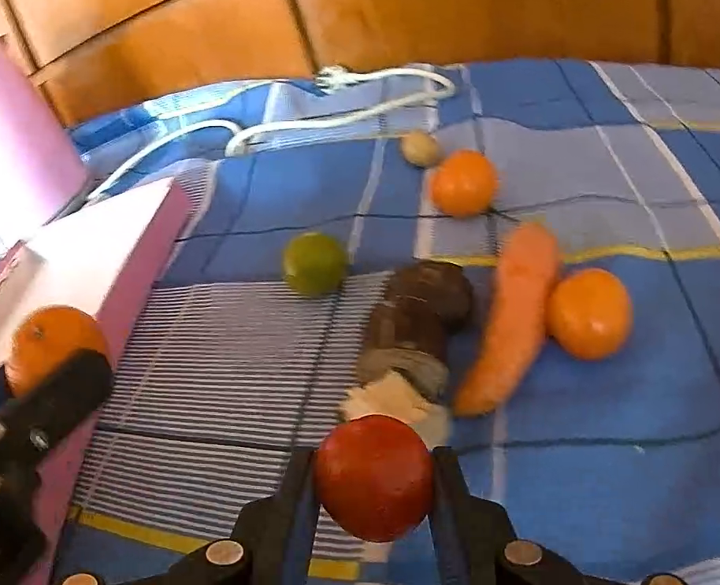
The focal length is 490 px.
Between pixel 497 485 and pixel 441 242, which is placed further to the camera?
pixel 441 242

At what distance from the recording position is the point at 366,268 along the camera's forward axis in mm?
258

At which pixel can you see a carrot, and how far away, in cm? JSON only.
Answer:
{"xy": [510, 327], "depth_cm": 18.2}

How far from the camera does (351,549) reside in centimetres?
14.3

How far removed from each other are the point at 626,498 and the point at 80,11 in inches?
27.37

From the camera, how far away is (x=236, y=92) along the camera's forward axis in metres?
0.51

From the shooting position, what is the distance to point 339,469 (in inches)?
4.03

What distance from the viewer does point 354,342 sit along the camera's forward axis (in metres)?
0.22

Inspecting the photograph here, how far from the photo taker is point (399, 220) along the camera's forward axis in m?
0.28

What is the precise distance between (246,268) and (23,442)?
0.20 m

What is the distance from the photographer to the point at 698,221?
223 millimetres

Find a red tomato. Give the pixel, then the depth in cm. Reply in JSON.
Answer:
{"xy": [375, 476], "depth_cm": 10.0}

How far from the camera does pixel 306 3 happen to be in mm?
455

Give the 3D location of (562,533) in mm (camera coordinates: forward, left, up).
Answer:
(129, -64, -75)

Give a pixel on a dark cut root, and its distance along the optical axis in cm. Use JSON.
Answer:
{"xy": [418, 317], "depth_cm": 17.9}

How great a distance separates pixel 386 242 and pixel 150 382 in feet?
0.49

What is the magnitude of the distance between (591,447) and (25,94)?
0.55 meters

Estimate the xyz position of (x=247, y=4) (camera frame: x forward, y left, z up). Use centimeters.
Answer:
(45.7, 12.5, 32.1)

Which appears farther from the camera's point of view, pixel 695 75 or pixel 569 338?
pixel 695 75
